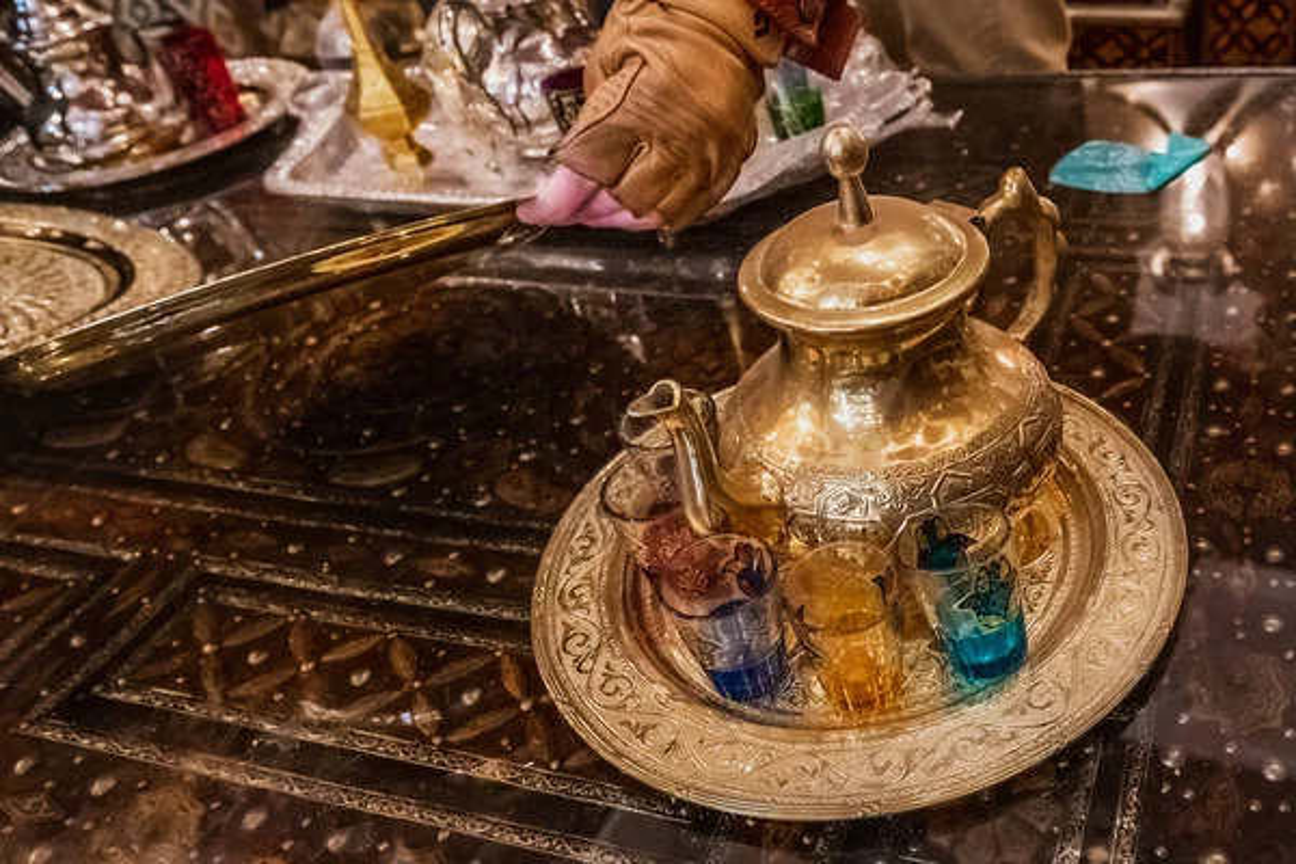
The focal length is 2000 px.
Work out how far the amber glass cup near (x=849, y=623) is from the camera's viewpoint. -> The camera is 0.940m from the amber glass cup near (x=849, y=623).
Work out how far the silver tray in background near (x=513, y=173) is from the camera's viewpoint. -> The camera is 1.528m from the silver tray in background near (x=513, y=173).
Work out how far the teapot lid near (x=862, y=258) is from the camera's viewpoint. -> The camera is 0.925m from the teapot lid near (x=862, y=258).
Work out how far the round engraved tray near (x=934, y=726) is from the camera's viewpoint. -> The camera is 0.914m from the round engraved tray near (x=934, y=726).
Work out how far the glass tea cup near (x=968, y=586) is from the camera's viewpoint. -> The camera is 0.928m from the glass tea cup near (x=968, y=586).
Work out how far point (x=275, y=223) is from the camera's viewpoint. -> The camera is 1.572m from point (x=275, y=223).
